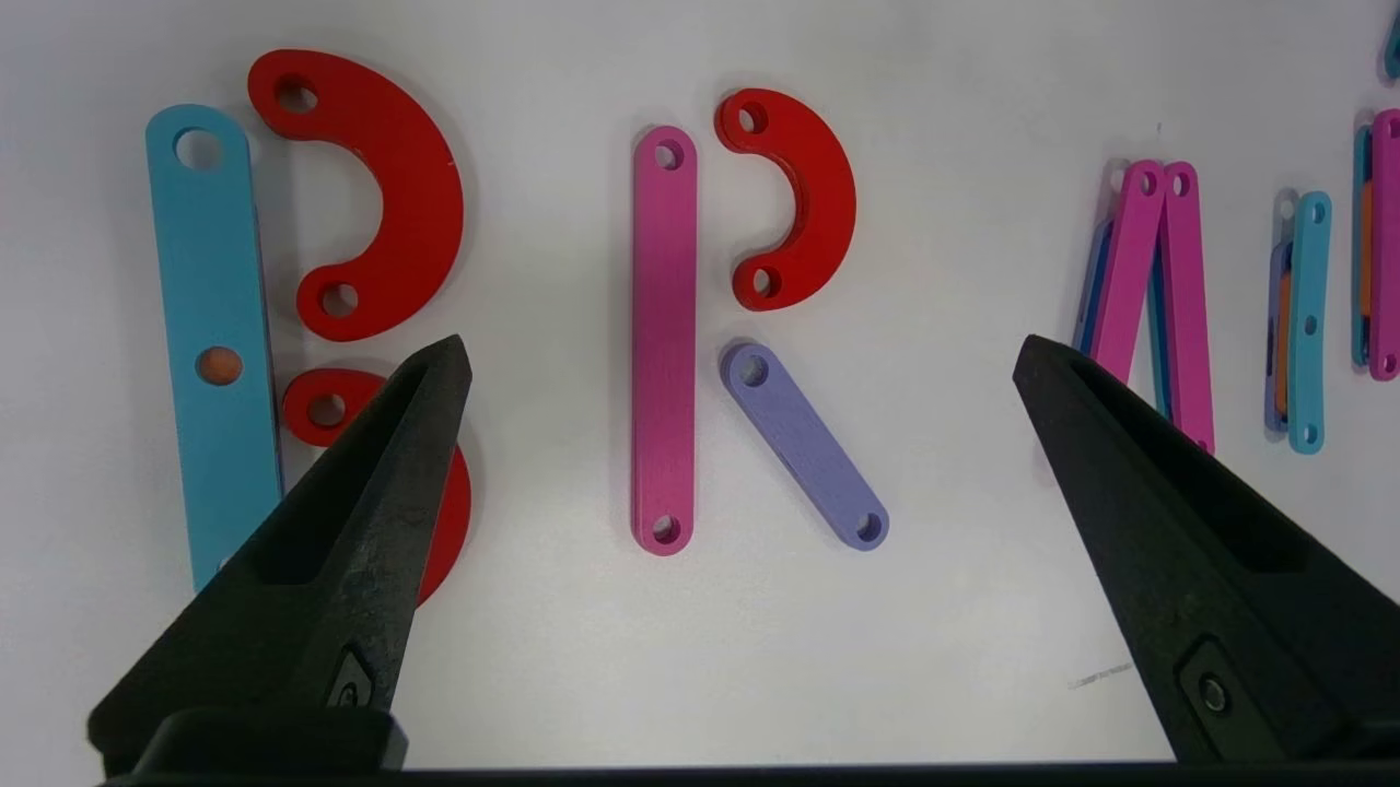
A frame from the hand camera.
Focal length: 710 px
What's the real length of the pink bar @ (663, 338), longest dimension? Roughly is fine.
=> 13 centimetres
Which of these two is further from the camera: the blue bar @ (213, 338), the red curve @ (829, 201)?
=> the red curve
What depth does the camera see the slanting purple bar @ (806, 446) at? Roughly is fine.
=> 23 centimetres
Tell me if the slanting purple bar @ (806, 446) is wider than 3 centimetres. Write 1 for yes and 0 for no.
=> 0
